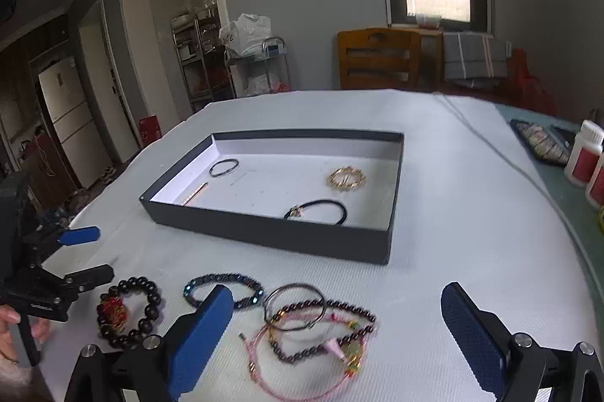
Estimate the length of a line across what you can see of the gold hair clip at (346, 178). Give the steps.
Actual size ~ 4.4 cm
Edge pixels: (328, 183), (363, 174)
Size in the image = sqrt((363 - 328)**2 + (183 - 174)**2) = 36 px
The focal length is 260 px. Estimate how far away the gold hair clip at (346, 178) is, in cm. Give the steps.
Distance from the camera = focal length * actual size / size in the image = 260 * 4.4 / 36 = 31.8 cm
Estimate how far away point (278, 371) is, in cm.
15.0
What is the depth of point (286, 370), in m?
0.150
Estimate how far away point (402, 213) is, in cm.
25.3
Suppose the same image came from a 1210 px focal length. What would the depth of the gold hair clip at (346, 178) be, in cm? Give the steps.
Distance from the camera = focal length * actual size / size in the image = 1210 * 4.4 / 36 = 147.9 cm
